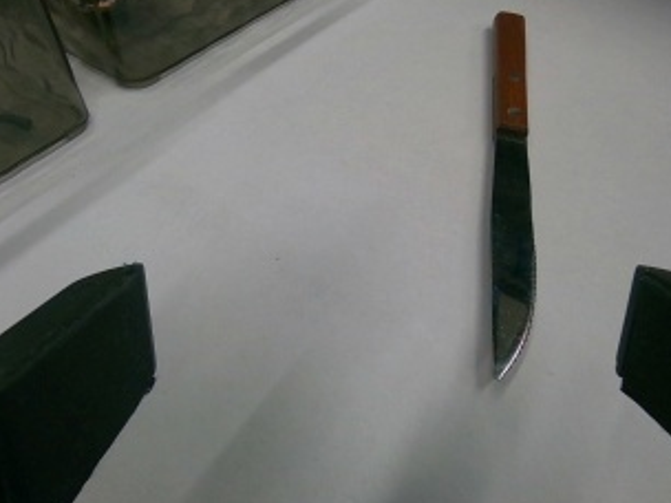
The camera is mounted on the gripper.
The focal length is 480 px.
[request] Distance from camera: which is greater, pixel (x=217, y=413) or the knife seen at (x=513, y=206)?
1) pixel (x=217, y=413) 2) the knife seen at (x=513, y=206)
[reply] 2
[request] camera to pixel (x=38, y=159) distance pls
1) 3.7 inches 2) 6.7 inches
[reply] 2
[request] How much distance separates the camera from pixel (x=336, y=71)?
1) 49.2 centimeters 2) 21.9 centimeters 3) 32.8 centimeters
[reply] 2
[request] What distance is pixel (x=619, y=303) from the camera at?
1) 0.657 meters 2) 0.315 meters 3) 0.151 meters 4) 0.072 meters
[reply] 3
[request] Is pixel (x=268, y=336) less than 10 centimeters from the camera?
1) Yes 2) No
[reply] 2
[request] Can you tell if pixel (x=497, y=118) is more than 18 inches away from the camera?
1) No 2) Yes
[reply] 1
